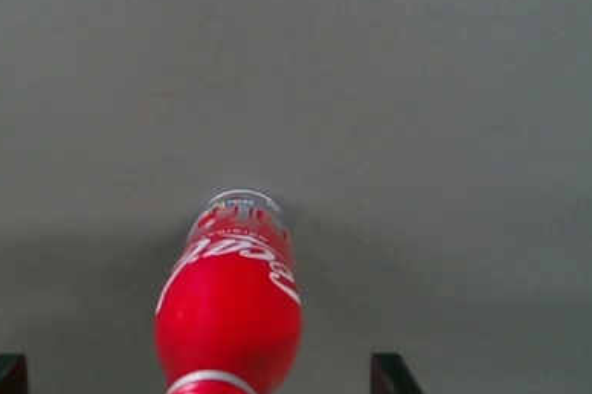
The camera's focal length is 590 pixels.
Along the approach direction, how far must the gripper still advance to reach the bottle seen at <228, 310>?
1.6 cm along the approach axis.
